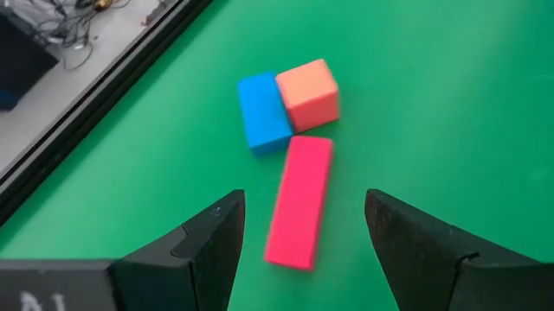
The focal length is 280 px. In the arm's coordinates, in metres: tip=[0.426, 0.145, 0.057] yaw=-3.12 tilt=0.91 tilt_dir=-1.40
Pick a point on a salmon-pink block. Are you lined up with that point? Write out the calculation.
Salmon-pink block: at (291, 247)
Spot straight below the gripper: (314, 236)
Offset right in the picture ≈ -0.013 m
Offset up in the picture ≈ -0.005 m
Picture right, in the arm's axes = (cos(yaw), sin(yaw)) = (cos(-3.12), sin(-3.12)) = (-1.000, -0.022)
Picture up, in the arm's axes = (-sin(yaw), cos(yaw)) = (0.022, -1.000)
Move = offset right × picture right + offset up × picture up = -0.013 × (-1.000, -0.022) + (-0.005) × (0.022, -1.000) = (0.013, 0.005) m
New position = tip + move = (0.426, 0.145) + (0.013, 0.005) = (0.439, 0.150) m
Length of the move = √(0.013² + 0.005²) = 0.014 m
Lined up (within 0.02 m)? 0.014 < 0.02, so yes
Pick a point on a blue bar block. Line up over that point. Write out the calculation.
Blue bar block: at (268, 128)
Spot straight below the gripper: (314, 236)
Offset right in the picture ≈ -0.025 m
Offset up in the picture ≈ 0.072 m
Picture right, in the arm's axes = (cos(yaw), sin(yaw)) = (cos(-3.12), sin(-3.12)) = (-1.000, -0.022)
Picture up, in the arm's axes = (-sin(yaw), cos(yaw)) = (0.022, -1.000)
Move = offset right × picture right + offset up × picture up = -0.025 × (-1.000, -0.022) + 0.072 × (0.022, -1.000) = (0.027, -0.071) m
New position = tip + move = (0.426, 0.145) + (0.027, -0.071) = (0.453, 0.074) m
Length of the move = √(0.027² + (-0.071)²) = 0.076 m
Lined up before moving (within 0.02 m)? 0.076 ≥ 0.02, so no
